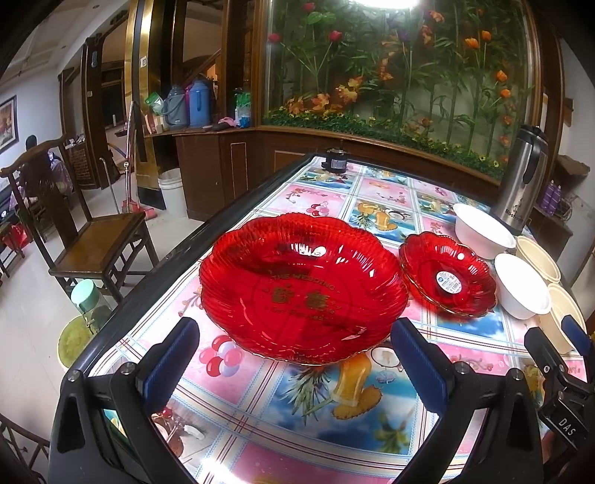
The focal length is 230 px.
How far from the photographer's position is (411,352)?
0.275 feet

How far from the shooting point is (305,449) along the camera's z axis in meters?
0.12

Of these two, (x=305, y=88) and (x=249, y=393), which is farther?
(x=305, y=88)

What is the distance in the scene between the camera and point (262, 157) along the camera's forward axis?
137.4 centimetres

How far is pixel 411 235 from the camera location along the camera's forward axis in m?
0.30

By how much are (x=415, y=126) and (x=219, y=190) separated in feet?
4.26

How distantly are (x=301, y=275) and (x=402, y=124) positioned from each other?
1243mm

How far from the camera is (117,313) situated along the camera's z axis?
7.74 inches

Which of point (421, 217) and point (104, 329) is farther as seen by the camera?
point (421, 217)

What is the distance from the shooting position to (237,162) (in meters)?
1.37

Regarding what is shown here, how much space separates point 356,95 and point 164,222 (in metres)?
1.67

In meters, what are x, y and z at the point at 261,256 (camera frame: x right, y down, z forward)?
(-0.040, 0.005, 0.280)

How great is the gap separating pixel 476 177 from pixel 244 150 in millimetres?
1432

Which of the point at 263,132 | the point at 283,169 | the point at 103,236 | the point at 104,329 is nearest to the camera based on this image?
the point at 104,329

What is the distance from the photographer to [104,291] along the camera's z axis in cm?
65.2

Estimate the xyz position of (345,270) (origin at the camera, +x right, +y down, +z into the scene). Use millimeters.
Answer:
(60, 21, 266)

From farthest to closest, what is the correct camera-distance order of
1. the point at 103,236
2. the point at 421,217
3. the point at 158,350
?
the point at 103,236 → the point at 421,217 → the point at 158,350

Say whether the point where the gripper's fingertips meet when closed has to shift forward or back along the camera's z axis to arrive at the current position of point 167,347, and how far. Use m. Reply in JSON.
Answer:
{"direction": "back", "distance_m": 0.054}

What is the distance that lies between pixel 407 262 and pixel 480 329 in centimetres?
13.4

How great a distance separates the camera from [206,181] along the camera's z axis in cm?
144.2

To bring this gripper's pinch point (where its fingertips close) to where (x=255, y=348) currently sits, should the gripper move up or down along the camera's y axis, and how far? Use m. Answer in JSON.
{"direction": "down", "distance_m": 0.031}

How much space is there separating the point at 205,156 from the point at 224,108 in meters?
0.35

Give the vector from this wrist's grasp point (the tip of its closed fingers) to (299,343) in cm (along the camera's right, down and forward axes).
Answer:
(0.4, 4.7, 6.7)

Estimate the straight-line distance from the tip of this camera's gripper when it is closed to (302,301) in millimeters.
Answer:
107

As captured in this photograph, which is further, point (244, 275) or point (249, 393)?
point (244, 275)

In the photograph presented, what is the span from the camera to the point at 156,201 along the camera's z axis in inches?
70.24

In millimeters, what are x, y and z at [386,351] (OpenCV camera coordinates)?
(87, 93, 191)
